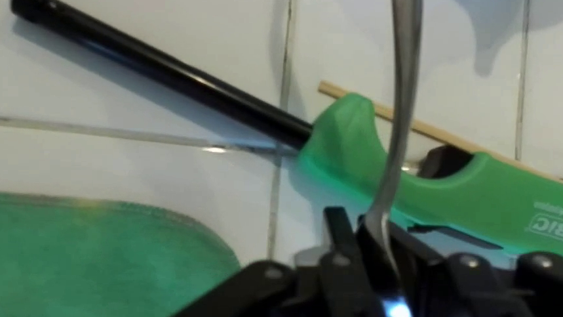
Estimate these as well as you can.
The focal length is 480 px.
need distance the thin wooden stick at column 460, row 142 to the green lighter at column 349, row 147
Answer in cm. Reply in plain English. The segment joining the thin wooden stick at column 460, row 142 and the green lighter at column 349, row 147 has a length of 6.2 centimetres.
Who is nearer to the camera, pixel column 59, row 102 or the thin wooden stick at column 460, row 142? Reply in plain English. Depth-wise, of pixel column 59, row 102 and the thin wooden stick at column 460, row 142, the nearer is pixel column 59, row 102.
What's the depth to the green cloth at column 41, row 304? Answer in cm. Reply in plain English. The green cloth at column 41, row 304 is at a depth of 17.0 centimetres.
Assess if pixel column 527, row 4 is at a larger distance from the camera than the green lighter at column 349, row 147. yep
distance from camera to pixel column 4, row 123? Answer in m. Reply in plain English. Pixel column 4, row 123 lies at roughly 0.175 metres from the camera.
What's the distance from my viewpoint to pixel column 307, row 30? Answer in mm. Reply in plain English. The estimated depth of pixel column 307, row 30 from the camera is 206 millimetres.
